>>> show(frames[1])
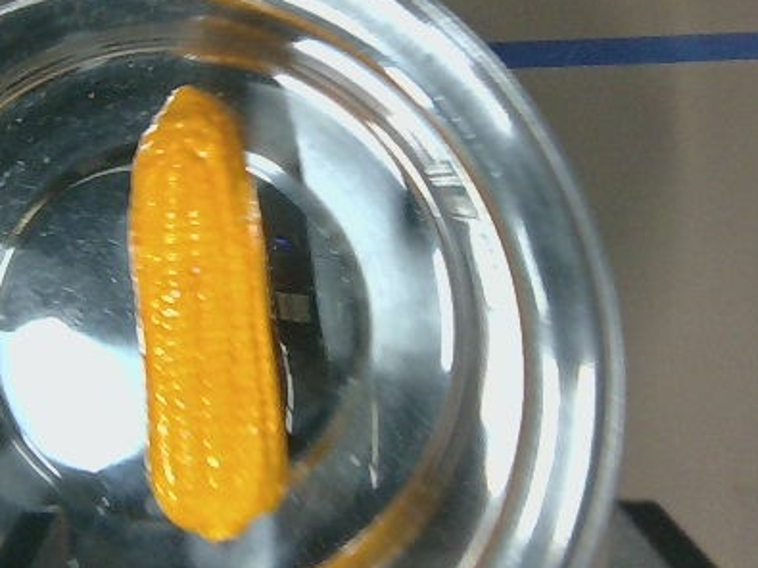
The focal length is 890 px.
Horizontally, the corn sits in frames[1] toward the left.
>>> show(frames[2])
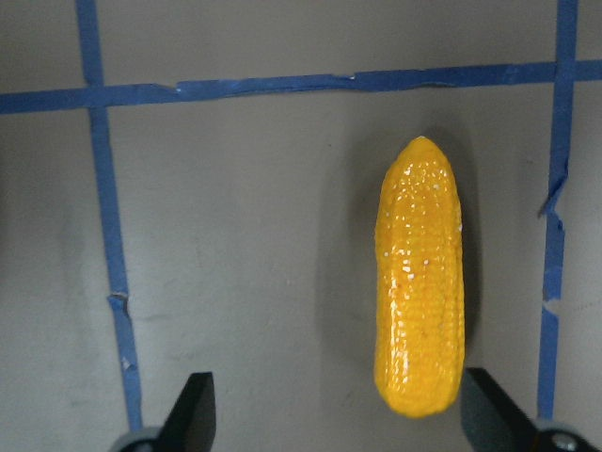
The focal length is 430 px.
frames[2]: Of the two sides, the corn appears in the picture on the right.
